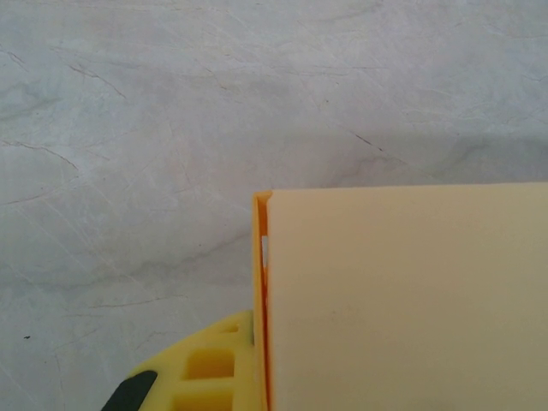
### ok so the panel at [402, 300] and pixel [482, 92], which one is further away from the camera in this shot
Pixel [482, 92], it's more distant.

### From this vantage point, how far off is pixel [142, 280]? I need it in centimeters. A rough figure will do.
The depth is 16 centimeters.

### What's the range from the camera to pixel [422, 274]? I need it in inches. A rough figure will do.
The camera is 3 inches from pixel [422, 274].

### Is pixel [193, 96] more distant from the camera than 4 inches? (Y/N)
Y.

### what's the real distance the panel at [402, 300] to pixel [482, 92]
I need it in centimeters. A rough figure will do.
Roughly 20 centimeters in a straight line.

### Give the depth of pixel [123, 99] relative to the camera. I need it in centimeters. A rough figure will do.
Its depth is about 21 centimeters.

